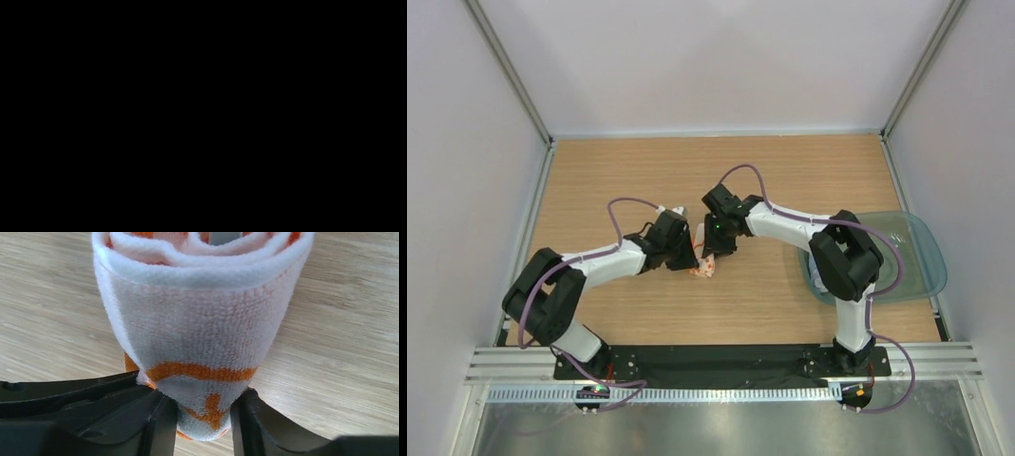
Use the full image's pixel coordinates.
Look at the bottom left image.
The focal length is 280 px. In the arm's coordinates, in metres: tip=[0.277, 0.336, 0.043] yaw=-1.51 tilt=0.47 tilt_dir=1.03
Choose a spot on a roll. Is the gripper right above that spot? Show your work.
Roll: pixel (201, 307)
Spot straight below the gripper: (203, 383)
Offset right in the image ≈ 0.017 m
Offset up in the image ≈ 0.068 m
Image right, in the arm's axes = (cos(yaw), sin(yaw)) = (cos(-1.51), sin(-1.51)) = (0.061, -0.998)
Image up, in the arm's axes = (-sin(yaw), cos(yaw)) = (0.998, 0.061)
Move = offset right × image right + offset up × image up = 0.017 × (0.061, -0.998) + 0.068 × (0.998, 0.061) = (0.069, -0.013) m
New position = tip + move = (0.277, 0.336) + (0.069, -0.013) = (0.346, 0.323) m
Distance to move = √(0.069² + (-0.013)²) = 0.070 m
Lined up (within 0.02 m)? 0.070 ≥ 0.02, so no
